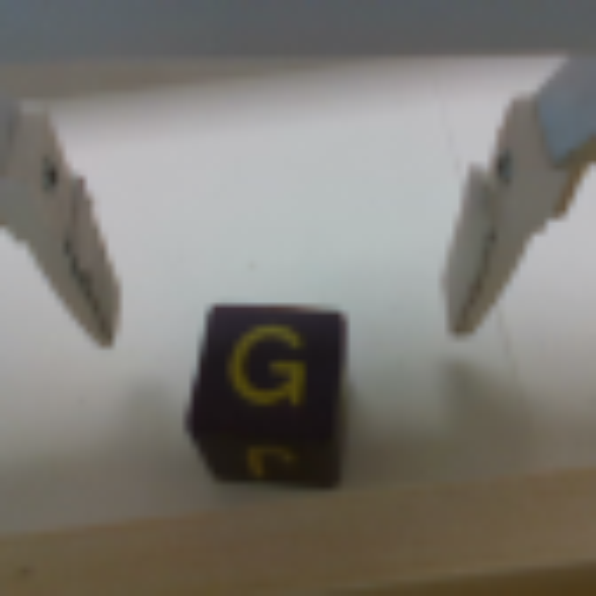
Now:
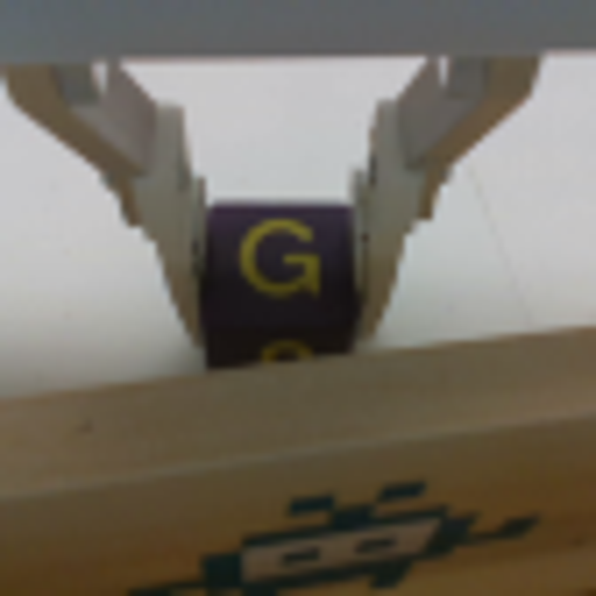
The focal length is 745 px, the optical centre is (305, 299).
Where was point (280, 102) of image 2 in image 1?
[295, 177]
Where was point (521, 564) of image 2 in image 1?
out of view
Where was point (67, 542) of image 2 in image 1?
out of view
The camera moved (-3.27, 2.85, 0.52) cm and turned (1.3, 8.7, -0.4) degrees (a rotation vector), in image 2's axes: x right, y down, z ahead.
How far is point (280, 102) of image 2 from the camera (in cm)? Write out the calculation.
In image 1: (295, 177)
Lens distortion: small
Without the rotation = (295, 177) rotated by (-1.3, -8.7, 0.4) degrees = (182, 192)
Disparity in x = 182 - 280 = -98 px
Pixels from centre = 182 - 305 = -123 px
Depth = (focal length * move right - pixels from centre * move ahead) / disparity = (745 * (-3.27) - (-123) * 0.52) / (-98) = (-2436.15 - (-63.96)) / (-98) = -2372.19 / (-98) = 24.2 cm
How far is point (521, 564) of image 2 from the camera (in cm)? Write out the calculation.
In image 1: out of view, so can't triangulate
Depth by eye: about 18.5 cm
